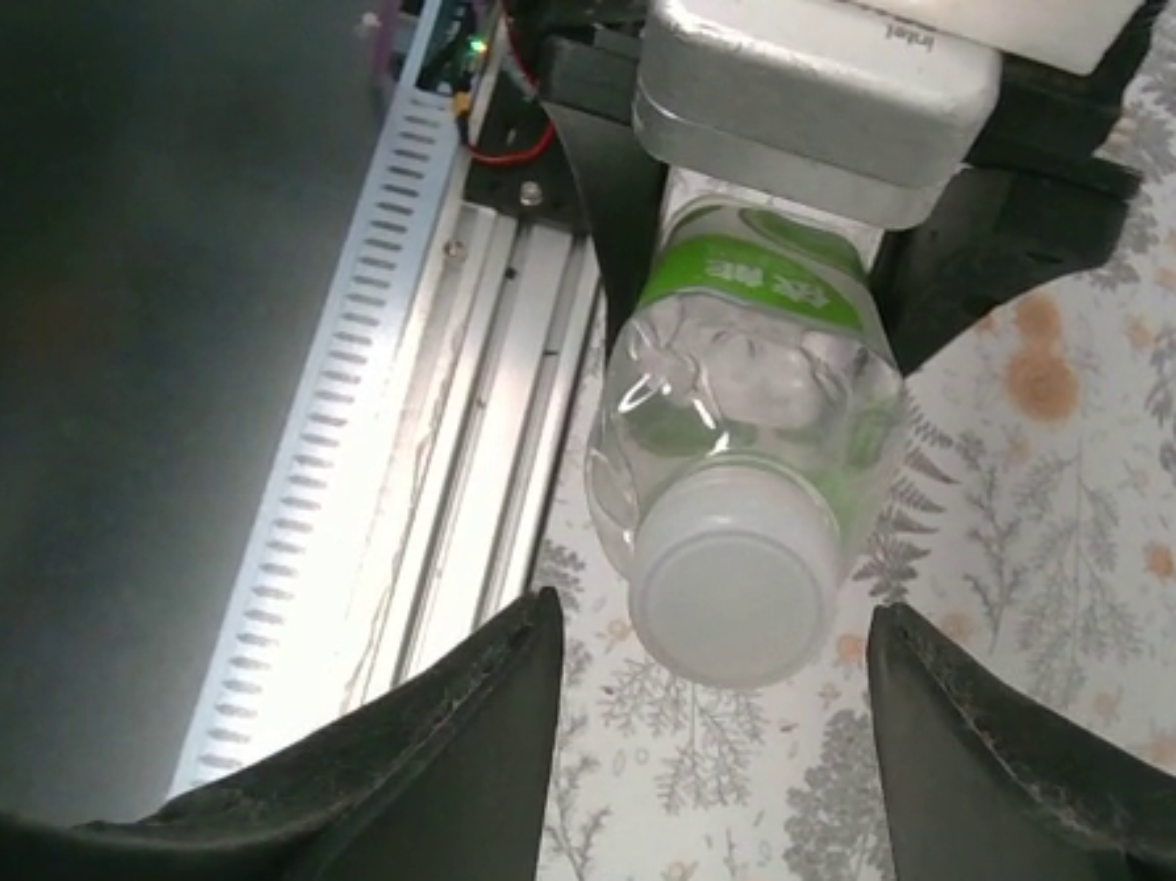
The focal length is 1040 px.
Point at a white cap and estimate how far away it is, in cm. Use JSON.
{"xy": [735, 579], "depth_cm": 15.3}
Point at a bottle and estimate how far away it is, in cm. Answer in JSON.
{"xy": [753, 414], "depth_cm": 18.8}
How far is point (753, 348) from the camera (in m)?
0.20
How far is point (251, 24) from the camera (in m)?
0.55
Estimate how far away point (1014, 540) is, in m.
0.57
